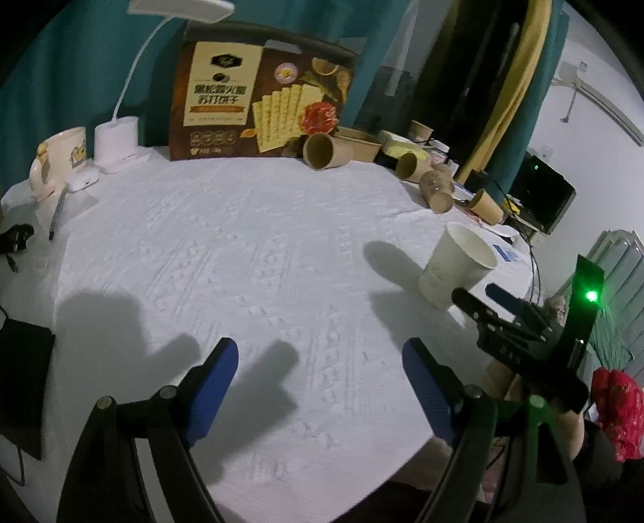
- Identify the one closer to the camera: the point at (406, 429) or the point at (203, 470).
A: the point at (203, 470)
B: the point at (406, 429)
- A
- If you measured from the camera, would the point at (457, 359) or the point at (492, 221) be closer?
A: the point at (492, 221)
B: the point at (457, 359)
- B
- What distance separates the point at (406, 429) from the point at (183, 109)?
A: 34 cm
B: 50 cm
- B
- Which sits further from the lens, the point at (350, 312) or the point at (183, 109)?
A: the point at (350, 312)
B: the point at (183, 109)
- B
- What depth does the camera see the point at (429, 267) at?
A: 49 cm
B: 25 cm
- B
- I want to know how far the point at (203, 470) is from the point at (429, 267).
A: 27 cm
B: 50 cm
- A
